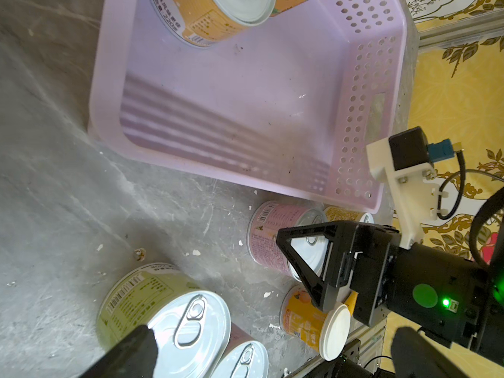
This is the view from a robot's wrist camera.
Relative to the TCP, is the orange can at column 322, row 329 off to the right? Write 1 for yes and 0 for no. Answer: 1
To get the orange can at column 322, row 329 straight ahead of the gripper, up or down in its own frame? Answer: Down.
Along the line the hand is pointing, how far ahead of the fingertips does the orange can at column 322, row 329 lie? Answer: 5.6 inches.
